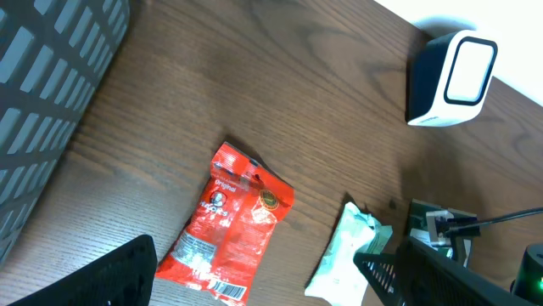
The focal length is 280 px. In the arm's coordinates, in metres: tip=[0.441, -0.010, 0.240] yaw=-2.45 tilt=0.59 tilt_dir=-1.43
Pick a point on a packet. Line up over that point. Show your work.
Packet: at (212, 260)
Where the gripper would land: (205, 191)
Error right in the picture: about 0.007 m
Error up in the picture: about -0.075 m
Picture right, in the arm's axes = (cos(yaw), sin(yaw)) = (cos(-2.45), sin(-2.45)) = (-0.770, -0.638)
Picture up, in the arm's axes = (-sin(yaw), cos(yaw)) = (0.638, -0.770)
Move = error right * picture right + error up * picture up = 0.007 * (-0.770, -0.638) + (-0.075) * (0.638, -0.770) = (-0.053, 0.053) m
Target = tip + move = (0.441, -0.010) + (-0.053, 0.053) = (0.388, 0.043) m
Length of the move = sqrt((-0.053)^2 + 0.053^2) = 0.075 m
Already lined up (within 0.02 m)? 0.075 >= 0.02, so no
